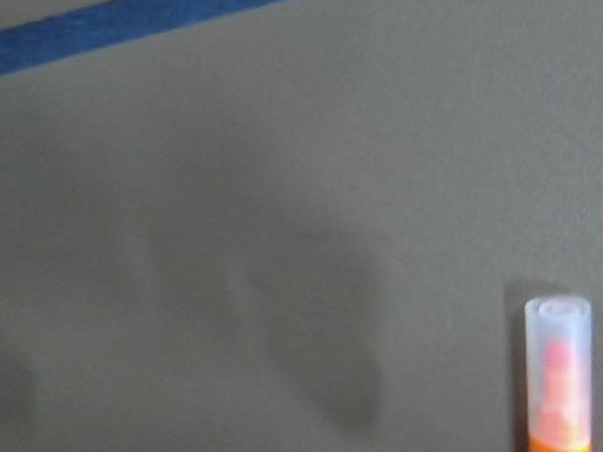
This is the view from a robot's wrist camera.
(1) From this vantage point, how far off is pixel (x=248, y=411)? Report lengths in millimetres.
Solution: Looking through the camera, pixel (x=248, y=411) is about 189 mm away.
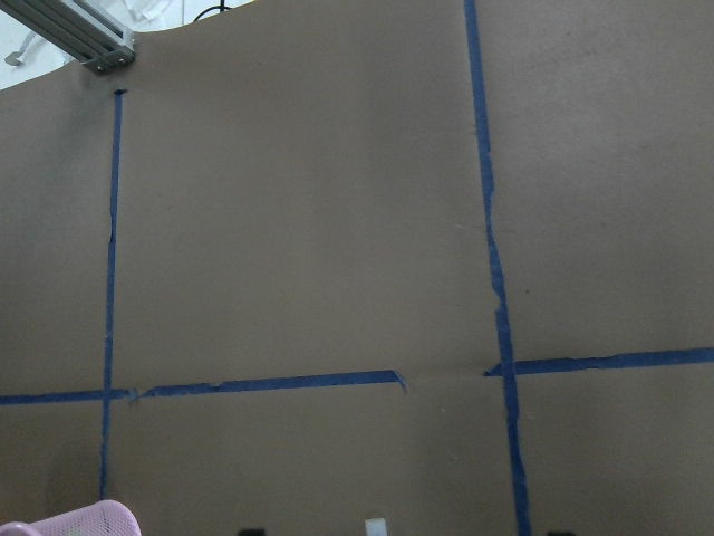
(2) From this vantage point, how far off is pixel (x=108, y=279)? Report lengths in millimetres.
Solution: Looking through the camera, pixel (x=108, y=279) is about 555 mm away.
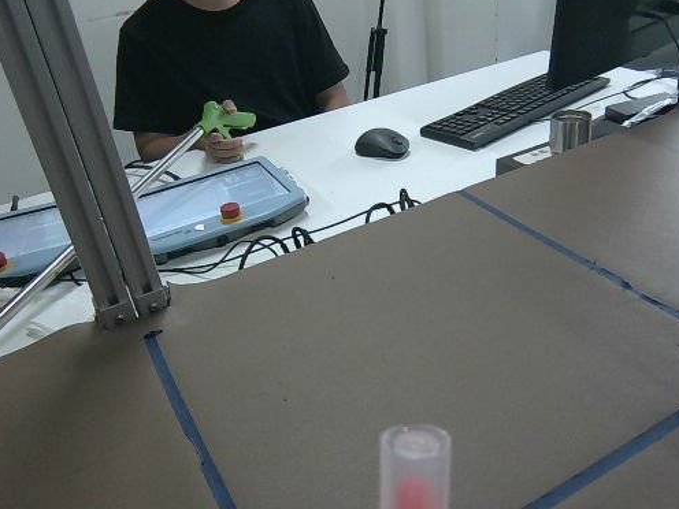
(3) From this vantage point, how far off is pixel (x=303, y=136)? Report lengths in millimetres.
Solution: Looking through the camera, pixel (x=303, y=136) is about 1325 mm away.
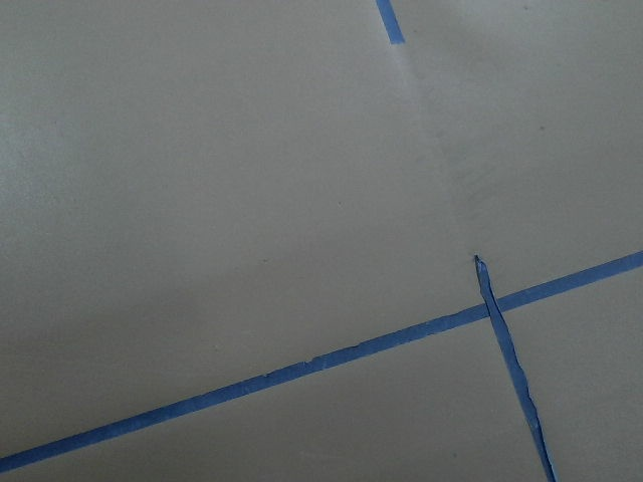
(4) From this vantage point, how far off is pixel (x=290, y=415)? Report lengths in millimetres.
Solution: Looking through the camera, pixel (x=290, y=415) is about 329 mm away.
